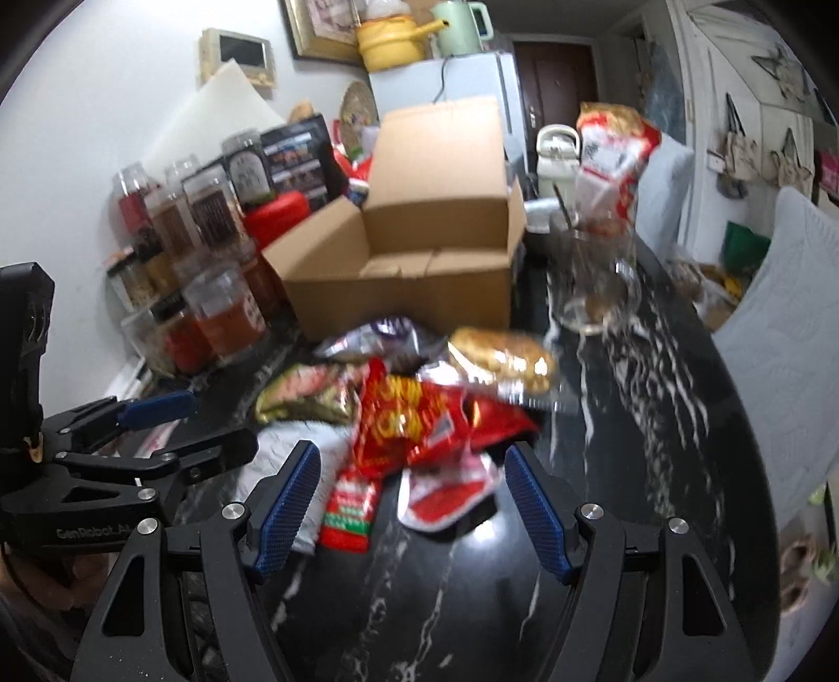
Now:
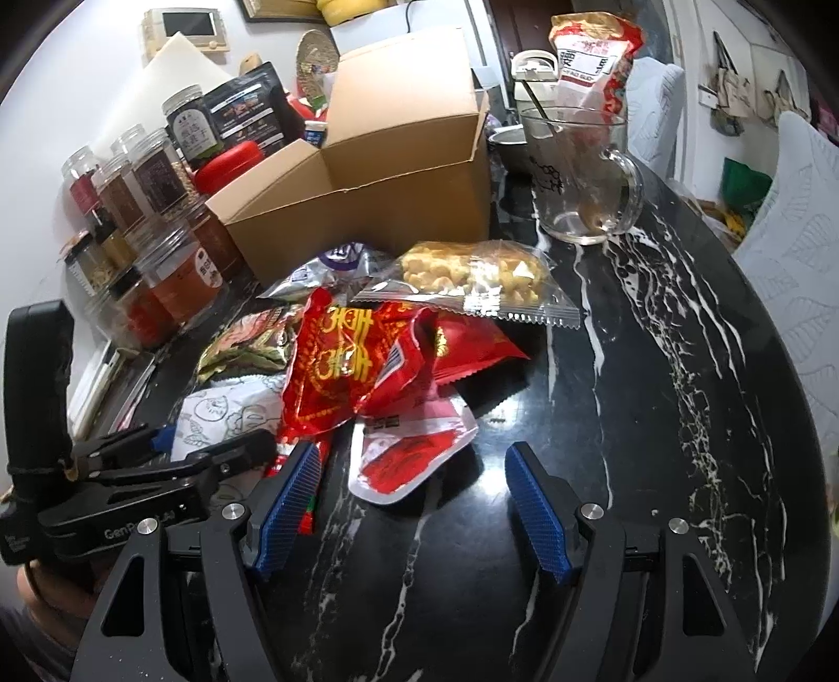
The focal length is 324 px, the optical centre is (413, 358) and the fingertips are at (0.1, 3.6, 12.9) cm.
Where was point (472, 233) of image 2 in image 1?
[498, 319]
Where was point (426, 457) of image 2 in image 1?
[461, 498]
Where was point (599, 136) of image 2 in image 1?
[611, 231]
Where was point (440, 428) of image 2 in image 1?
[472, 477]
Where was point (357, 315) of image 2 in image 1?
[410, 386]
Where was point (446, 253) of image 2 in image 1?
[485, 345]
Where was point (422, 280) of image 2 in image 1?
[466, 367]
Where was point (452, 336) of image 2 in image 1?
[484, 410]
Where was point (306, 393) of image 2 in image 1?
[367, 443]
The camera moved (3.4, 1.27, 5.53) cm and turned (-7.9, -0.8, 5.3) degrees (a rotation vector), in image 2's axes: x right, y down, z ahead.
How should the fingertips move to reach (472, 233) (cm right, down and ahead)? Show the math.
Match in image 1: (498, 319)
Lens distortion: too large to triangulate
Estimated depth ≈ 22.5 cm
Right of the camera ≈ 4.4 cm
Down from the camera ≈ -9.3 cm
From the fingertips = (right, down, depth) - fingertips = (4.4, -9.3, 22.5) - (0.1, 3.6, 12.9) = (4.3, -12.9, 9.6) cm
Would the fingertips close on that exact spot? no
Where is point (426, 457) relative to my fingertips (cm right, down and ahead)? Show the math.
Match in image 1: (461, 498)
Lens distortion: too large to triangulate
Estimated depth ≈ 13.8 cm
Right of the camera ≈ 0.6 cm
Down from the camera ≈ 4.4 cm
From the fingertips = (right, down, depth) - fingertips = (0.6, 4.4, 13.8) - (0.1, 3.6, 12.9) = (0.5, 0.8, 0.9) cm
Would the fingertips close on that exact spot? maybe
